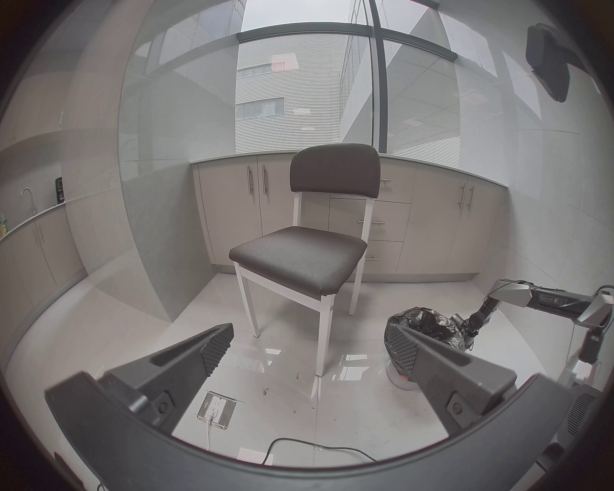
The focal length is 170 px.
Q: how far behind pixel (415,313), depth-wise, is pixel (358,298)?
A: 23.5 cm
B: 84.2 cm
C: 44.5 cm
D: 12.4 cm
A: C
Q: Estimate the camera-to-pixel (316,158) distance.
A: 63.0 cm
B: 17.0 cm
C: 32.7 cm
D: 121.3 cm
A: A
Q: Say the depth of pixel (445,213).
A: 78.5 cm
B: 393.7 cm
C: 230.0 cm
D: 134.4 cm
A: A
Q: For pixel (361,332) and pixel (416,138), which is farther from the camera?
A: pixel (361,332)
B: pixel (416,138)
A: B
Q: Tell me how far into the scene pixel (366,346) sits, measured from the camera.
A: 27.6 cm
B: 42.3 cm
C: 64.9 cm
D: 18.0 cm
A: C
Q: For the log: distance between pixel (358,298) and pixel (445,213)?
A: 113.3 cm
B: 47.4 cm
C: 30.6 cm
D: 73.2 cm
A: D
